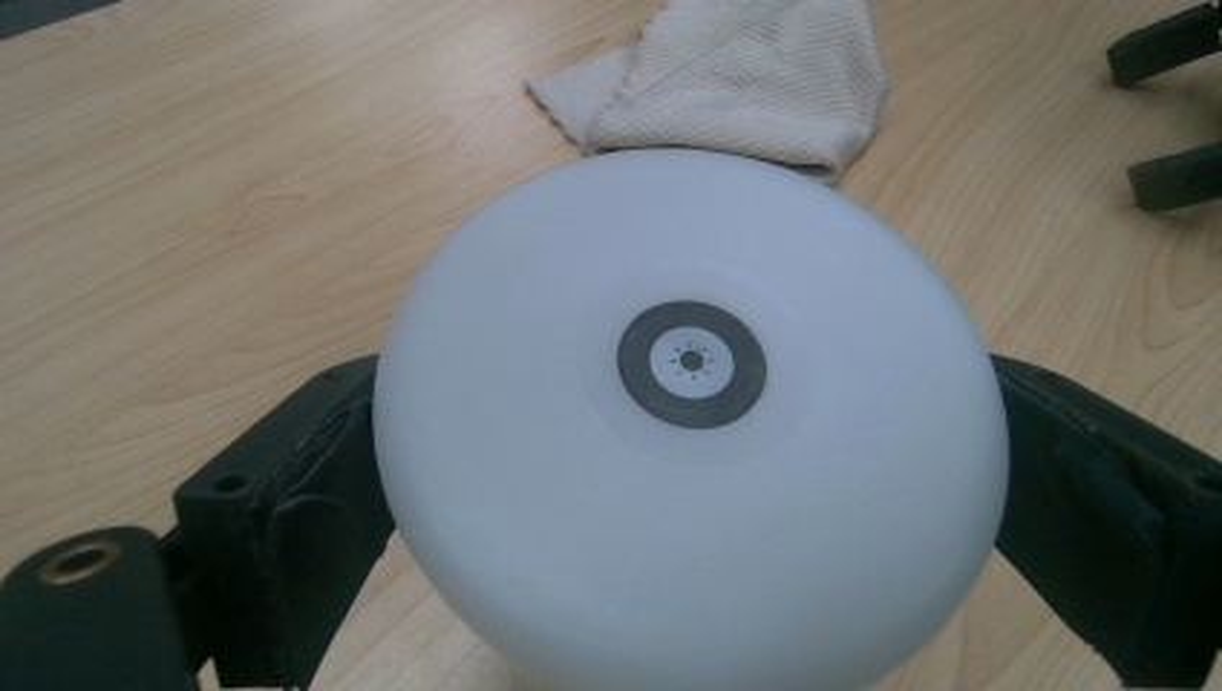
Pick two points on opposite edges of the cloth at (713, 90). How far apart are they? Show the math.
Physical span ~ 16.1 cm
Endpoints: (531, 90), (883, 90)
Span in pixels = 883 - 531 = 352 px
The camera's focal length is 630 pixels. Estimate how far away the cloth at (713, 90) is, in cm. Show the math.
Distance = focal length * physical span / span in pixels = 630 * 16.1 / 352 = 28.8 cm
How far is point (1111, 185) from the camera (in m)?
0.281
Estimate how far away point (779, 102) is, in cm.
28.0
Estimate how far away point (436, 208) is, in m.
0.255
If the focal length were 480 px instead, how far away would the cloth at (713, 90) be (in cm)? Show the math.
Distance = focal length * physical span / span in pixels = 480 * 16.1 / 352 = 22.0 cm
